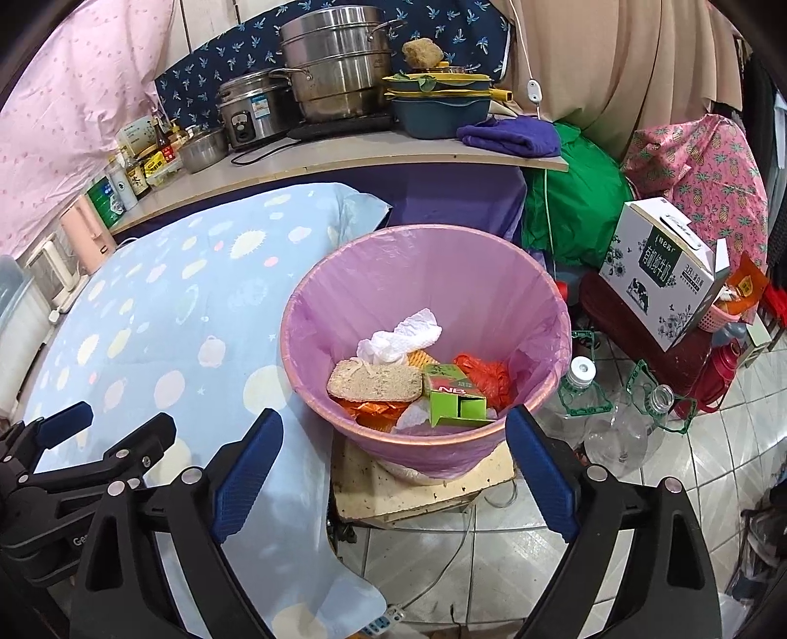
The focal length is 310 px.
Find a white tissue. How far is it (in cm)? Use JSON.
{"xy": [401, 337], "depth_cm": 35.9}
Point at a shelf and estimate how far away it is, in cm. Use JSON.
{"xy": [345, 155], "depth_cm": 52.3}
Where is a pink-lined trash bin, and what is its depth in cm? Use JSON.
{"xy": [345, 275], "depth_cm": 32.3}
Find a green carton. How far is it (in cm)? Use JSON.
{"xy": [455, 401], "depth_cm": 19.6}
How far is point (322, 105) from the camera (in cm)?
59.8
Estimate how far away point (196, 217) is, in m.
0.512
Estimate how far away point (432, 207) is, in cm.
65.4
